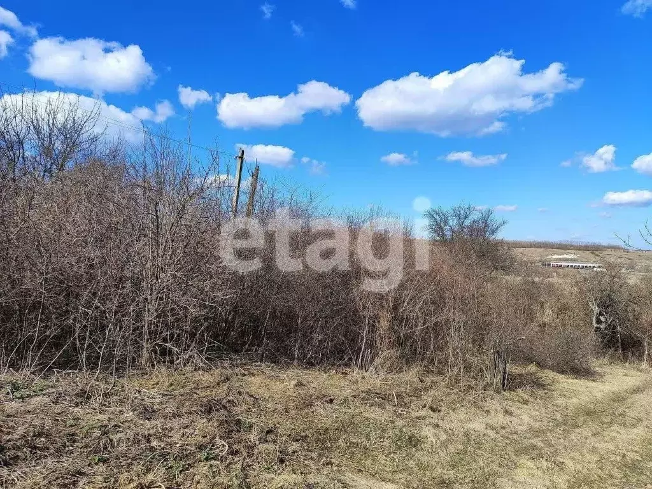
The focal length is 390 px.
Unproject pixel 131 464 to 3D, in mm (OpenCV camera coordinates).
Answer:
(-1610, 1821, 3270)

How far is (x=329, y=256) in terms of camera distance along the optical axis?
7828mm

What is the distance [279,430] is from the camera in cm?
429

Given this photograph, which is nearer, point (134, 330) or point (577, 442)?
point (577, 442)

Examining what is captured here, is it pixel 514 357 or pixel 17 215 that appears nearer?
pixel 17 215

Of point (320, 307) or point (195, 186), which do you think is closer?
point (195, 186)

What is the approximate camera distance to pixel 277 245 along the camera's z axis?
25.1 feet

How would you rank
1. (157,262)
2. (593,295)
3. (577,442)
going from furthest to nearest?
(593,295) → (157,262) → (577,442)

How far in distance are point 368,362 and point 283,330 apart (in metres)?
1.73

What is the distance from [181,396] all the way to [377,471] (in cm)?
261

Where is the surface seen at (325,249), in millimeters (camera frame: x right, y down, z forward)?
(-6, 109, 7953)

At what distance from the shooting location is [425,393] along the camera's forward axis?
6027 millimetres

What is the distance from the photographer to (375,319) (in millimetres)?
7309

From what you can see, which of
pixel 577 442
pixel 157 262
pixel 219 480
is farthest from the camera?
pixel 157 262

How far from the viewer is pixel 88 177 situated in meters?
6.38

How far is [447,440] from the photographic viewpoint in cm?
448

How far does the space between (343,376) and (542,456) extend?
3.20 m

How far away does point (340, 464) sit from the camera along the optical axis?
147 inches

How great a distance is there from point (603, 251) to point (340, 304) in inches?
730

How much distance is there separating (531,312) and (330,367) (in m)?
8.80

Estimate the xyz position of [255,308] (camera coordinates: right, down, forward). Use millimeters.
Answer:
(-1327, 1207, 7449)

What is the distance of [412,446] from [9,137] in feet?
44.6

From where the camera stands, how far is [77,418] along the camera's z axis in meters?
3.99
